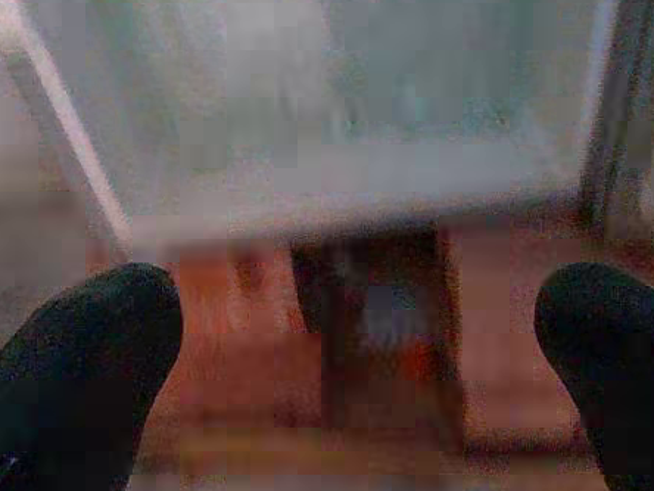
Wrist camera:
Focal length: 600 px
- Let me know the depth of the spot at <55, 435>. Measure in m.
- 0.064 m
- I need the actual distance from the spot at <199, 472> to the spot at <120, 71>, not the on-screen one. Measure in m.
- 0.386 m
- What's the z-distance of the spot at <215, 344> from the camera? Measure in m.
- 0.631 m
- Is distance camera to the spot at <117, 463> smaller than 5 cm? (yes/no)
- no
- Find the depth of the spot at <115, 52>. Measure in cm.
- 50.4 cm
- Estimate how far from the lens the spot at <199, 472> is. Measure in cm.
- 59.5 cm
